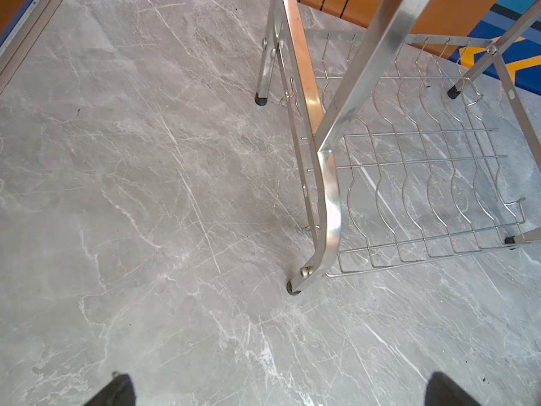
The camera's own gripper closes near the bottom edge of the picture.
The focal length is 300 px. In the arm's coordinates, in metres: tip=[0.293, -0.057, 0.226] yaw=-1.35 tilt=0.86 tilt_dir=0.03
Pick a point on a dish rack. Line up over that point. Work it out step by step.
Dish rack: pixel (398, 158)
Where the gripper would land: (228, 361)
Offset right in the picture ≈ 0.215 m
Offset up in the picture ≈ 0.236 m
Picture right, in the arm's axes = (cos(yaw), sin(yaw)) = (cos(-1.35), sin(-1.35)) = (0.219, -0.976)
Picture up, in the arm's axes = (-sin(yaw), cos(yaw)) = (0.976, 0.219)
Move = offset right * picture right + offset up * picture up = 0.215 * (0.219, -0.976) + 0.236 * (0.976, 0.219) = (0.277, -0.158) m
New position = tip + move = (0.293, -0.057) + (0.277, -0.158) = (0.570, -0.215) m
Distance to move = sqrt(0.277^2 + (-0.158)^2) = 0.319 m
Lined up before the move (within 0.02 m)? 0.319 >= 0.02, so no
